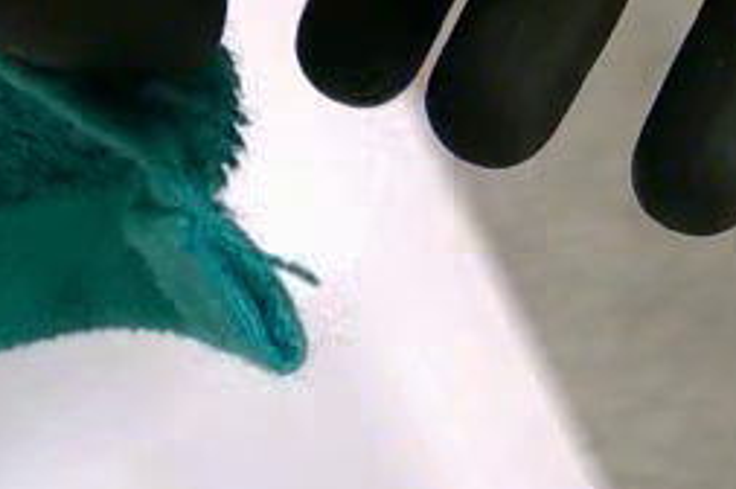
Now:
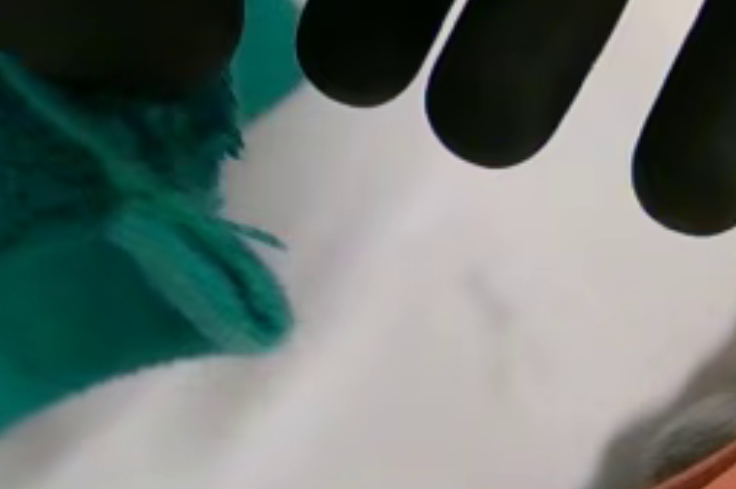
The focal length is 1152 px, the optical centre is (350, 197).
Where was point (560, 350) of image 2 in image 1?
out of view
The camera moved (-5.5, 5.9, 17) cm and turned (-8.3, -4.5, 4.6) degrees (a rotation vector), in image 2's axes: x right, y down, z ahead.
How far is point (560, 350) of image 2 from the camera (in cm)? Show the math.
In image 1: out of view, so can't triangulate
Estimated depth ≈ 29.7 cm
